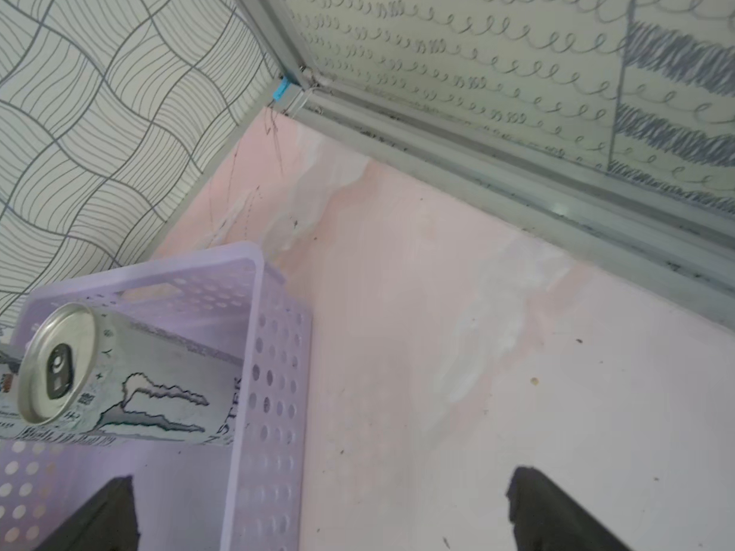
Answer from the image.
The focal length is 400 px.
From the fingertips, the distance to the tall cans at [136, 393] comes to thirteen centimetres.
